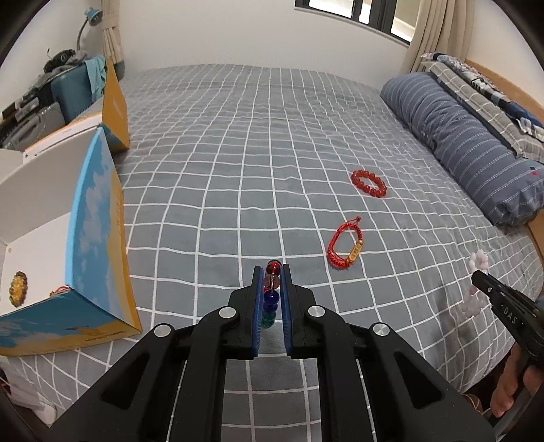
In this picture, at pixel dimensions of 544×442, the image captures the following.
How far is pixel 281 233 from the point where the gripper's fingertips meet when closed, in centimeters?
12.8

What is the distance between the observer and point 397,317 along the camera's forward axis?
19.7 centimetres

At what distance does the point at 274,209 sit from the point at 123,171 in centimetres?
28.7

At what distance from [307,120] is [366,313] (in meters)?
0.542

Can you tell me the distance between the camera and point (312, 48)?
80.1 centimetres

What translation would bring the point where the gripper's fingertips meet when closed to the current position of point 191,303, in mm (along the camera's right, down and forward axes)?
(-80, 46, 60)

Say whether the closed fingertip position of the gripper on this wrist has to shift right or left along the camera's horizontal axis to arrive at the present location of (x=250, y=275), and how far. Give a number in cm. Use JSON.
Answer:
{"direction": "left", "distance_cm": 2.1}

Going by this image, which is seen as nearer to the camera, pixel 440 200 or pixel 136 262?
pixel 136 262

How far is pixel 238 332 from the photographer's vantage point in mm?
67

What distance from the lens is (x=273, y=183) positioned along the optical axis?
1.060ft

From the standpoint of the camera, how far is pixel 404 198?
350 mm

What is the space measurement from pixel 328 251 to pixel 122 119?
0.448 m

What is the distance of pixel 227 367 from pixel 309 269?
138 millimetres

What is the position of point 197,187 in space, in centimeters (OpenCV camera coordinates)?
(-10.9, -5.3, 29.6)

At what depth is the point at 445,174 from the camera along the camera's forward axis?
49.0 cm

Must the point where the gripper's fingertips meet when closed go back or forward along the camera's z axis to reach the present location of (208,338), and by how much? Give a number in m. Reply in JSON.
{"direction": "back", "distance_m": 0.072}

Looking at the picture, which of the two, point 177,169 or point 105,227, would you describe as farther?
point 177,169

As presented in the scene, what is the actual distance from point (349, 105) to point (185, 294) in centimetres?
91.4

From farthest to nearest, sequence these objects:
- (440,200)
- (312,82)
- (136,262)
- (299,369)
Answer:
1. (312,82)
2. (440,200)
3. (136,262)
4. (299,369)

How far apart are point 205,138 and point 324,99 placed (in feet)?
1.904

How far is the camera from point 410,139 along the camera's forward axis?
62.6cm

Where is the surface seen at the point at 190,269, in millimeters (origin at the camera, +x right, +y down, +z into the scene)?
(-87, 51, 212)

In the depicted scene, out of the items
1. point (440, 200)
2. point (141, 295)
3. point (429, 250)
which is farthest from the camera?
point (440, 200)

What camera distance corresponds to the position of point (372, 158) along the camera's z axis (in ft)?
1.474

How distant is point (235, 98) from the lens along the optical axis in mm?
628

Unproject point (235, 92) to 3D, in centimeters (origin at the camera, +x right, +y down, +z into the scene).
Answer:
(-13.4, -49.5, 67.4)

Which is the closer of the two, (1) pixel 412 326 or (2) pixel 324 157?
(1) pixel 412 326
